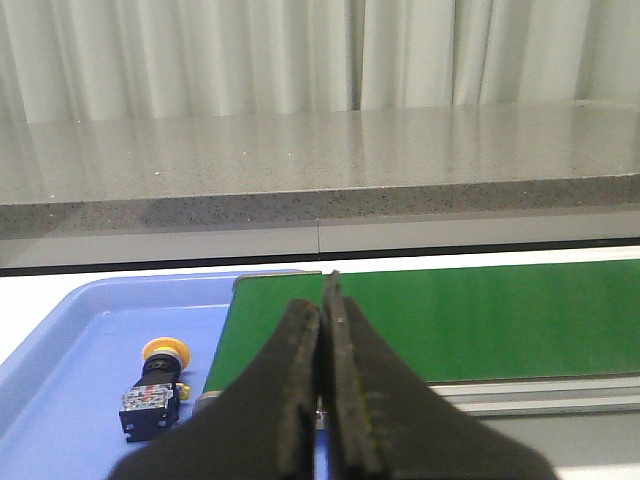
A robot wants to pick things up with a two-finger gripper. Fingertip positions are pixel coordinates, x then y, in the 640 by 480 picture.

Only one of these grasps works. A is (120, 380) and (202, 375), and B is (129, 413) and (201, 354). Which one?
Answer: A

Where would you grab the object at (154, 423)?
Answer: [[117, 396], [211, 390]]

